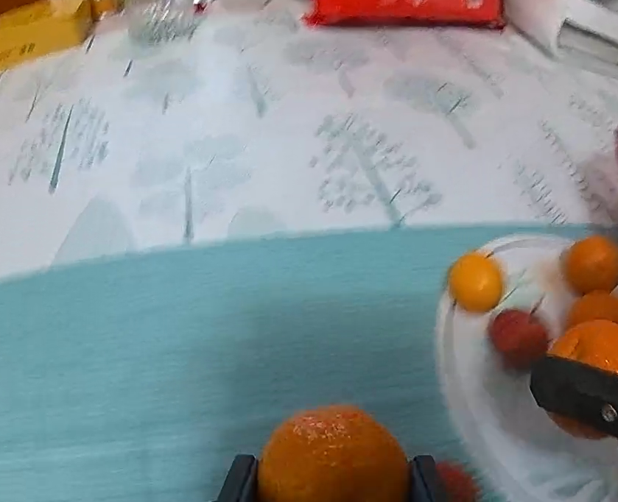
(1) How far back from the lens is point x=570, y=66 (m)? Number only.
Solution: 0.559
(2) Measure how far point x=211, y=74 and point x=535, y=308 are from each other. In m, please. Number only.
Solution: 0.338
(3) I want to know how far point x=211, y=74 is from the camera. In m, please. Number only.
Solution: 0.399
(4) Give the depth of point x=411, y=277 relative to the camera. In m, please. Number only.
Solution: 0.258
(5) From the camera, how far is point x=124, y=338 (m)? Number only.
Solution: 0.219
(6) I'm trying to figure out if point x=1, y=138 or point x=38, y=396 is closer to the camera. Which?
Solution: point x=38, y=396
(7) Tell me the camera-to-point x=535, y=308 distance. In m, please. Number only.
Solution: 0.254
